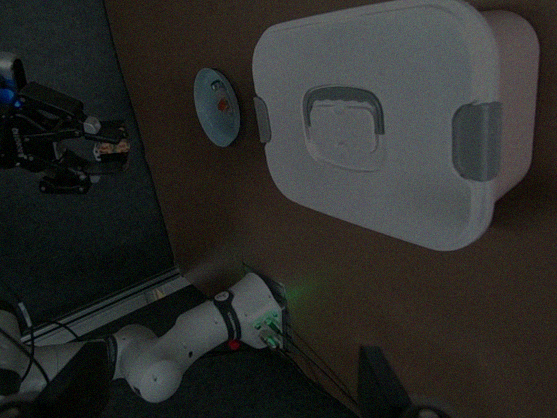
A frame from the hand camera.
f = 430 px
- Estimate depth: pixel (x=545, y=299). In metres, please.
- 0.521m.
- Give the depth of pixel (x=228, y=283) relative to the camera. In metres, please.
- 1.333m.
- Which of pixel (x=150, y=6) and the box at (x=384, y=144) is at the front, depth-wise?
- The box at (x=384, y=144).
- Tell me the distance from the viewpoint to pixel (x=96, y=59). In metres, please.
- 1.430m.
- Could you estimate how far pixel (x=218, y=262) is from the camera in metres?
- 1.344m.
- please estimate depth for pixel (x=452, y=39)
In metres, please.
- 0.340m.
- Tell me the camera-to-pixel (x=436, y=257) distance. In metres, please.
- 0.635m.
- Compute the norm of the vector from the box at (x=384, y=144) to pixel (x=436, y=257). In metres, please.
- 0.271m.
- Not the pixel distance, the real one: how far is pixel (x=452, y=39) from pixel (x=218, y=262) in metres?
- 1.100m.
